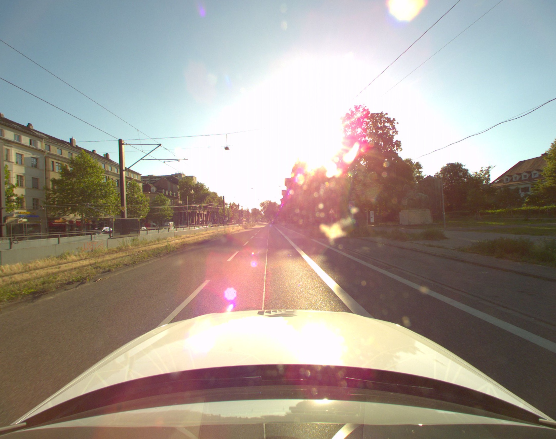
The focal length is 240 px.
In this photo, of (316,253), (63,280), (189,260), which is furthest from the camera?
(316,253)

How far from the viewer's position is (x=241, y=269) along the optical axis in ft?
24.7

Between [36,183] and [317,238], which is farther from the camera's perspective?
[36,183]

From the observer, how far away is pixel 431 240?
488 inches

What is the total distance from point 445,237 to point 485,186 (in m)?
53.2

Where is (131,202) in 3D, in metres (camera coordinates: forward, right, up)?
(53.20, -32.63, 3.69)

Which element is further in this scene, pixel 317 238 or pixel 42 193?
pixel 42 193

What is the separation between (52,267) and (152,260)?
3159mm

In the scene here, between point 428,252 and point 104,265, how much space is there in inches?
456

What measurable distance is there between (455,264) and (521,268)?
4.59ft

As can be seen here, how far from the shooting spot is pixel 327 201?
1288 inches

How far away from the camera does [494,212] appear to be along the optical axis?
54.7 meters

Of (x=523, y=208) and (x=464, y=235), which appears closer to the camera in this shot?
(x=464, y=235)

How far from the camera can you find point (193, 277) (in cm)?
670

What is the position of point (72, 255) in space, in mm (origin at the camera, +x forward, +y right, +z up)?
(10501, -9085, -1567)

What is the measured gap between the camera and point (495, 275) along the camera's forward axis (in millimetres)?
5976

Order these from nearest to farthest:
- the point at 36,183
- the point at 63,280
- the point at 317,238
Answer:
the point at 63,280 → the point at 317,238 → the point at 36,183

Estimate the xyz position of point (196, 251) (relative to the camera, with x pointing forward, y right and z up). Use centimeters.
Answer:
(1225, -419, -162)

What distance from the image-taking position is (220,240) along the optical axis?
19162mm

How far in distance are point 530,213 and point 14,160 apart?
85.4 meters

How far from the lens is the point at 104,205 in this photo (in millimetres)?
39681

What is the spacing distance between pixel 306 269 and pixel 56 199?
53.5 m

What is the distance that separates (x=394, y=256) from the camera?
365 inches
